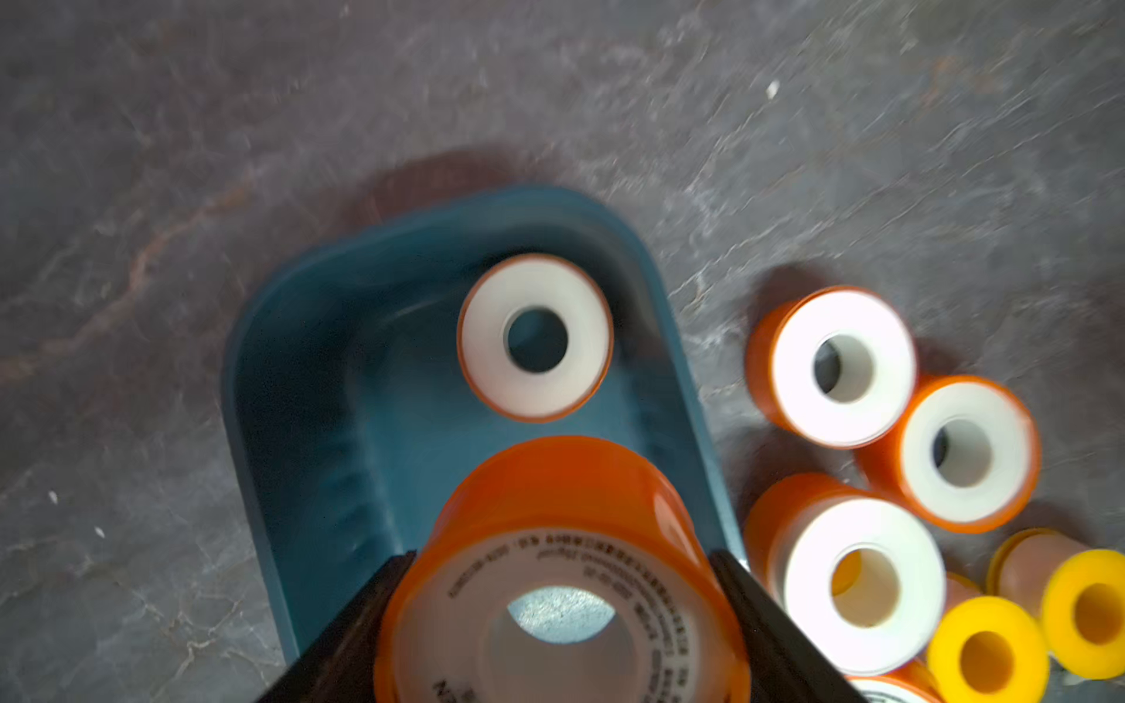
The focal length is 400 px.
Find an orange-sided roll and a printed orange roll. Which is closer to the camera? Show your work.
Orange-sided roll: at (876, 572), depth ≈ 17.8 cm
Printed orange roll: at (955, 462), depth ≈ 20.8 cm
Compare the depths: 17.8 < 20.8
Closer to the camera: orange-sided roll
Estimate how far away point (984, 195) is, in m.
0.22
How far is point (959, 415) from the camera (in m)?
0.19
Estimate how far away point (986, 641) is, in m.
0.19
